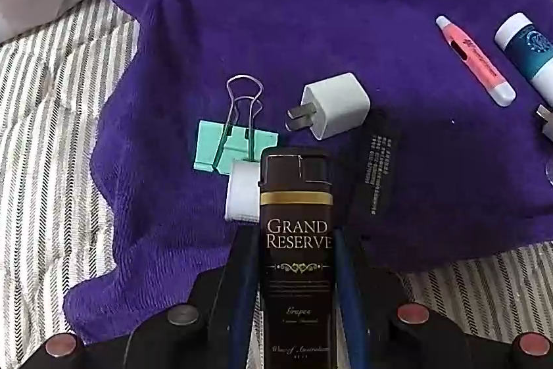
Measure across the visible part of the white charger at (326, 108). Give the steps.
Real size ≈ 3.1 cm
Opposite edges: (317, 82), (335, 135)
Size in the image = sqrt((335 - 317)^2 + (135 - 82)^2) = 56 px
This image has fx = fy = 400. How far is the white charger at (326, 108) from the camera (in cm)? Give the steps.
Distance from the camera = focal length * real size / size in the image = 400 * 3.1 / 56 = 22.1 cm
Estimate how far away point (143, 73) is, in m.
0.203
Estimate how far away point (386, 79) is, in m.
0.266
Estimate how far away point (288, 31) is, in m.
0.276
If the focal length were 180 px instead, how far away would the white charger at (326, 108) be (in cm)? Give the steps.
Distance from the camera = focal length * real size / size in the image = 180 * 3.1 / 56 = 10.0 cm
